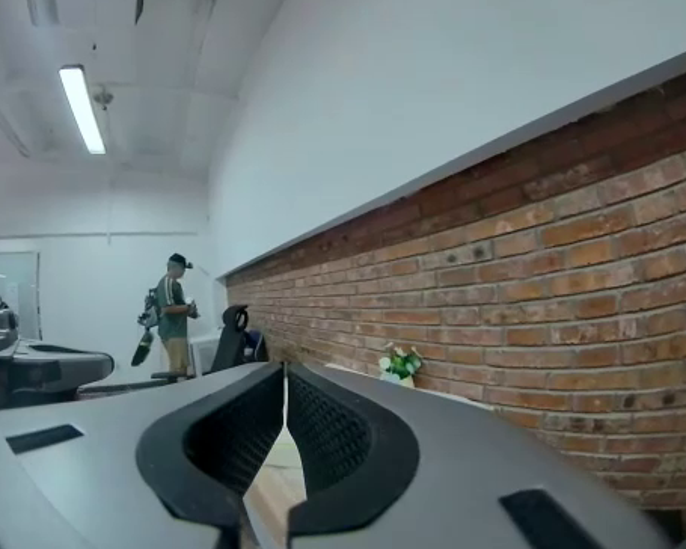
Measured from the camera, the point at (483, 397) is 64.4 centimeters away.
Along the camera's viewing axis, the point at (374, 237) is 92.0 centimeters out.
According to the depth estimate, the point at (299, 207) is 104.9 centimeters from the camera.
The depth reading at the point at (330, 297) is 116.3 centimeters.
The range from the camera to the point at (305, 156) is 96.5 centimeters.
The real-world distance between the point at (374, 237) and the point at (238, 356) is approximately 95.7 centimeters.
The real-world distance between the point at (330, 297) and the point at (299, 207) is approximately 47.8 centimeters.
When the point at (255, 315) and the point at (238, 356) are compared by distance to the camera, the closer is the point at (238, 356).
